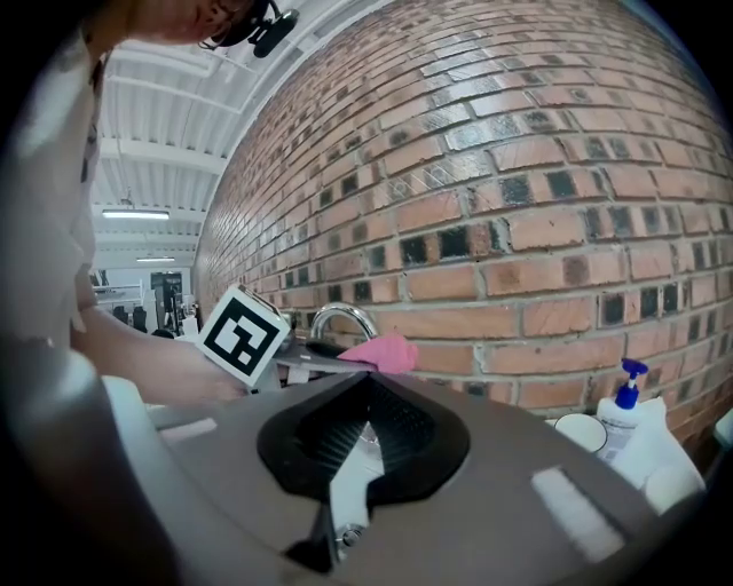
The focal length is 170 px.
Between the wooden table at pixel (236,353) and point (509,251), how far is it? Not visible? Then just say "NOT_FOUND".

NOT_FOUND

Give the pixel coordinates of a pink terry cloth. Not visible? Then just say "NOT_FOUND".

(387,354)

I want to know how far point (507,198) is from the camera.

The camera is 19.3cm from point (507,198).

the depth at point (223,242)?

Around 107.3cm.

